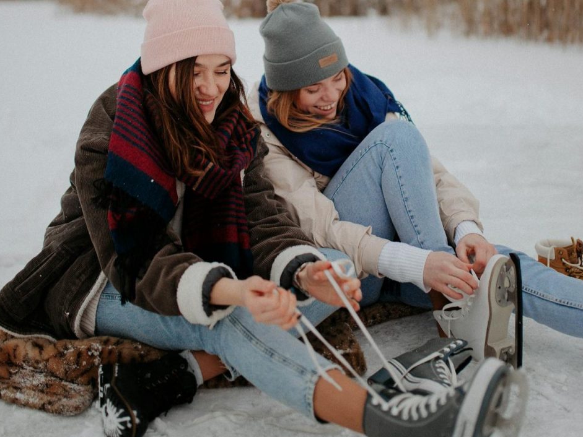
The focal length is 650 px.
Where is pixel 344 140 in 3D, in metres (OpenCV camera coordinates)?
(0.19, -0.27, 2.25)

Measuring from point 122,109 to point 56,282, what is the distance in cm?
53

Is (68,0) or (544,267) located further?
(68,0)

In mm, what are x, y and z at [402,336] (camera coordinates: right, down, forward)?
(370, 393, 2154)

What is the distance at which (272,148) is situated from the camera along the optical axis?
2.22 metres

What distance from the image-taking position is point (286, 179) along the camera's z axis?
214 centimetres

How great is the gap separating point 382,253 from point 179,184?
0.62 meters

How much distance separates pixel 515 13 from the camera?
6.34 m

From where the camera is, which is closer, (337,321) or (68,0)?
(337,321)

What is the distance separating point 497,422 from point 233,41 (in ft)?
4.00

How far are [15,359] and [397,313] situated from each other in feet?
4.03

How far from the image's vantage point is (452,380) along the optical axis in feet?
5.52

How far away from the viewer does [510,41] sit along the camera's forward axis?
6.52 meters

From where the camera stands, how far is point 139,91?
5.65 feet

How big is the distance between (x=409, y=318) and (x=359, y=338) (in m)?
0.23

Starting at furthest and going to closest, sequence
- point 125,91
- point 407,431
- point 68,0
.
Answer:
point 68,0, point 125,91, point 407,431

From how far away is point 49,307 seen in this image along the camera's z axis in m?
1.82

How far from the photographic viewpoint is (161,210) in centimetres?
168

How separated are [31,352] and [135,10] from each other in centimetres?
681

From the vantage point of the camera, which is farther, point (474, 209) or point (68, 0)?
point (68, 0)

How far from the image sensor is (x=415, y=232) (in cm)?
197

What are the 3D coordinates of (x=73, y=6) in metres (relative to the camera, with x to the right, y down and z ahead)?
(-2.53, -2.47, 7.51)

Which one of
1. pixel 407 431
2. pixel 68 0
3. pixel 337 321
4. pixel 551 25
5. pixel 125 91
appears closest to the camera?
pixel 407 431
